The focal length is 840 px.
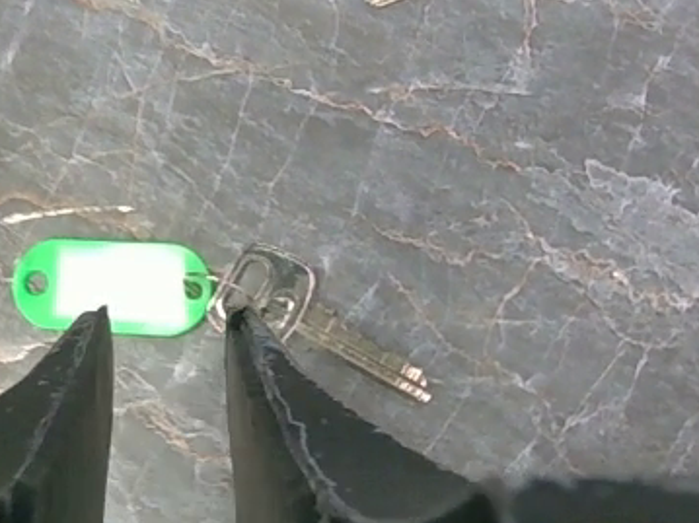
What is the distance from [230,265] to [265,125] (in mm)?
35

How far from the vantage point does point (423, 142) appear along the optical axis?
0.668ft

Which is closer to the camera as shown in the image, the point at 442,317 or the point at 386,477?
the point at 386,477

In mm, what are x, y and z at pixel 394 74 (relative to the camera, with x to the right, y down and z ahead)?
(10, -45, 205)

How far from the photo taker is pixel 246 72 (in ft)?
0.670

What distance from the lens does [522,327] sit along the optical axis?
199mm

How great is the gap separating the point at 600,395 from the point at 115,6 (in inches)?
5.75

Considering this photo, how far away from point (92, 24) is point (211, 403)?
100mm

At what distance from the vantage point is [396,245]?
20.0 cm

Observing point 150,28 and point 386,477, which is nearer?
point 386,477

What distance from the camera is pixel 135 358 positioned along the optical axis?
7.65 inches

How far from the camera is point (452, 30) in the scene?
0.207m

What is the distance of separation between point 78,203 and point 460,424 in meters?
0.103

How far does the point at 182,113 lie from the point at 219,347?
0.058 meters

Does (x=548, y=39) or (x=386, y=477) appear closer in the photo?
(x=386, y=477)

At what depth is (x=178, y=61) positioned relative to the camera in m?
0.204

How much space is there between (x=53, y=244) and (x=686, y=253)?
144 millimetres

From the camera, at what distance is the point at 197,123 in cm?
20.2

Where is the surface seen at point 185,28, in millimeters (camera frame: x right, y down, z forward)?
(-41, -58, 205)

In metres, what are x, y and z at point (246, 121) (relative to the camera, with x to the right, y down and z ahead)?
(-0.025, -0.034, 0.203)

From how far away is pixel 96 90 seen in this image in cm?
20.2
